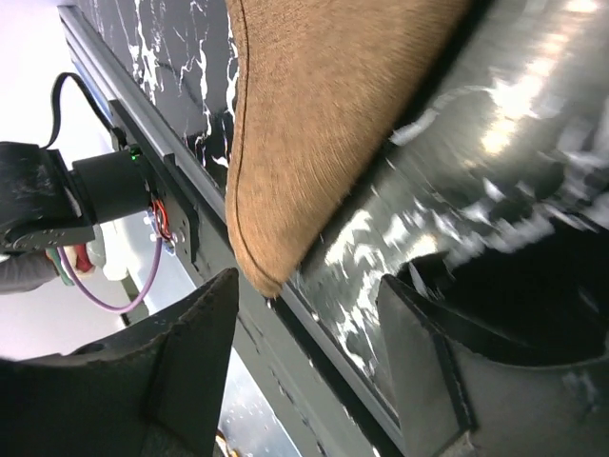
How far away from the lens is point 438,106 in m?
0.108

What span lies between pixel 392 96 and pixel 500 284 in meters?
0.064

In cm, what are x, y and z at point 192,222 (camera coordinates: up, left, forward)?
(0.9, 9.8, 31.7)

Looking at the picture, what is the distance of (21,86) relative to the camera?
52.3 cm

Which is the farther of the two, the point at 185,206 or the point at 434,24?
the point at 185,206

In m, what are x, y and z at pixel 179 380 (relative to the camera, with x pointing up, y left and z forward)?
(-0.033, 0.029, 0.084)

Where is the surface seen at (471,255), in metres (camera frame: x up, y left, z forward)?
(-0.007, -0.051, 0.117)

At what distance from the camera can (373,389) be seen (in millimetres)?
191

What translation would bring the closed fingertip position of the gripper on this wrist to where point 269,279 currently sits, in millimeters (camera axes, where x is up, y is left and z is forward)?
(-5, 18, 42)

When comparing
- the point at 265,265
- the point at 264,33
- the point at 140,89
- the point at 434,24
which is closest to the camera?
the point at 434,24

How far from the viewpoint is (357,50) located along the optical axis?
105 millimetres

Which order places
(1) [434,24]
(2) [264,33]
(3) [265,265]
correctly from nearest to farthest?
(1) [434,24]
(2) [264,33]
(3) [265,265]

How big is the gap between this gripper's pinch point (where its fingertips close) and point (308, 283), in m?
0.058

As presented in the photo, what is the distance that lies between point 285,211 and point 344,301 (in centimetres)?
5.9

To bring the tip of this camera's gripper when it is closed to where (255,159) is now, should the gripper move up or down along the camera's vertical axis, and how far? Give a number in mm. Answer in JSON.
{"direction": "up", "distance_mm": 50}

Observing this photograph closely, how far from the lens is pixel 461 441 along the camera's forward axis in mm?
70

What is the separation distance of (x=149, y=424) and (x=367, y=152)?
0.313ft

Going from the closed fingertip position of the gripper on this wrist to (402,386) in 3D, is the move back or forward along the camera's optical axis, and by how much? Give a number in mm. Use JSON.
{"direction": "back", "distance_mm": 41}

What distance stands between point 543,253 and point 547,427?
63 mm

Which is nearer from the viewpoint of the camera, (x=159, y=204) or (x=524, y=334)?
(x=524, y=334)

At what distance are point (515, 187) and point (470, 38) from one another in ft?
0.132

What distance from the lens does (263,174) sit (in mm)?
154

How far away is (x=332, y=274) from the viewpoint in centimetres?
18.4

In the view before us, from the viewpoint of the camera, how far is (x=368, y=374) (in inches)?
7.44

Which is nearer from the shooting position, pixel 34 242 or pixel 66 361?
pixel 66 361

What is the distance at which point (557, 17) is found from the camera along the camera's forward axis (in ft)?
0.260

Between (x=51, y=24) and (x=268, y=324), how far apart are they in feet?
1.704
